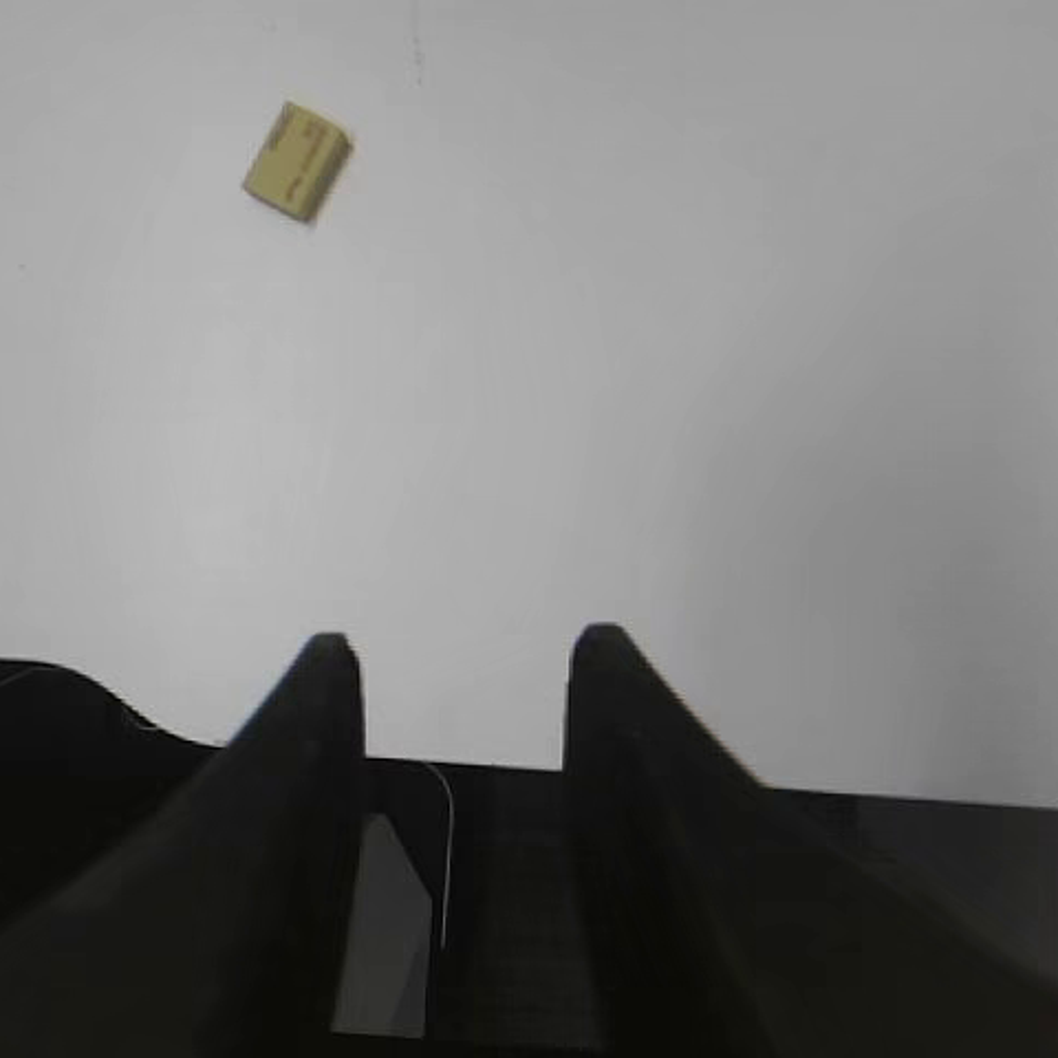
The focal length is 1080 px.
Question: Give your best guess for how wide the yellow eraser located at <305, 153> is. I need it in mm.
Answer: Something like 23 mm.

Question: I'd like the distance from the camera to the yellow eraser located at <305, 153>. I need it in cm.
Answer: Depth: 34.2 cm.

